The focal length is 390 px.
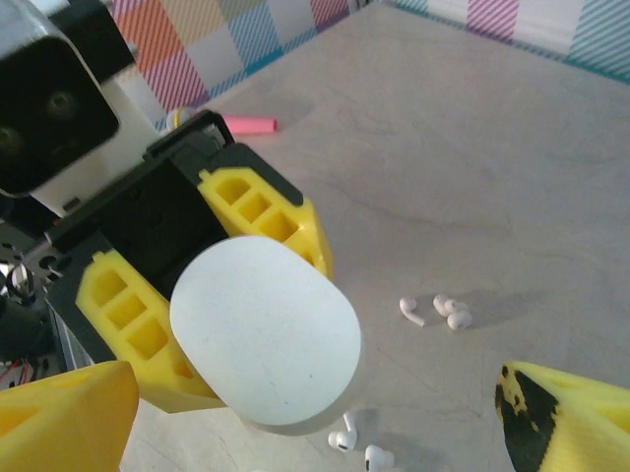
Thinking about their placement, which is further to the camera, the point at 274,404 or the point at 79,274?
the point at 79,274

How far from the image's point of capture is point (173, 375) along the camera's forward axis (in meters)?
0.109

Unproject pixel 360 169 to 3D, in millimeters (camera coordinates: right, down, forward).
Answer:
(65, -87, 496)

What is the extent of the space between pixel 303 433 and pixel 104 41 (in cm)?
12.8

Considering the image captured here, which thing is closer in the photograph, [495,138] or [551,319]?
[551,319]

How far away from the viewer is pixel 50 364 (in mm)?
427

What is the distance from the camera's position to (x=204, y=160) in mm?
146

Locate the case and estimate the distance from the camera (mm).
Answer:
(267, 335), 93 mm

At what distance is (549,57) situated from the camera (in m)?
0.550

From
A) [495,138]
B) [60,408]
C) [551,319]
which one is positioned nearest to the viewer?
[60,408]

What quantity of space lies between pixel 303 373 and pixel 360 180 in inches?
16.37

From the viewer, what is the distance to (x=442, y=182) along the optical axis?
0.452 metres

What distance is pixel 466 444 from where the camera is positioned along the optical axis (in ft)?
0.974

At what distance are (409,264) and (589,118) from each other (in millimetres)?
289

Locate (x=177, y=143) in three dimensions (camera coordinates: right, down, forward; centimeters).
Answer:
(-5.3, -3.7, 15.3)

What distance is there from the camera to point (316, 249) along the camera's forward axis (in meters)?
0.125

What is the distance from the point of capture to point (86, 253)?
13.0 cm

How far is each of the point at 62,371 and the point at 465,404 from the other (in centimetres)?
41.3
